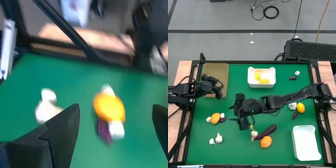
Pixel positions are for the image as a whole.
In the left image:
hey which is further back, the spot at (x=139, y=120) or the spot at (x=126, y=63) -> spot at (x=126, y=63)
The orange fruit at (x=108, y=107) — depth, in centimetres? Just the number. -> 30.6
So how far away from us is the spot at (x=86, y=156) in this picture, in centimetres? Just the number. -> 28.7
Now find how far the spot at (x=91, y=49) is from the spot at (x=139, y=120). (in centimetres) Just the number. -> 24.2
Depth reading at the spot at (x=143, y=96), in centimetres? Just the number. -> 39.0
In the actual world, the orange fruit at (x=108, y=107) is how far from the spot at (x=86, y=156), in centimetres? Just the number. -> 10.4
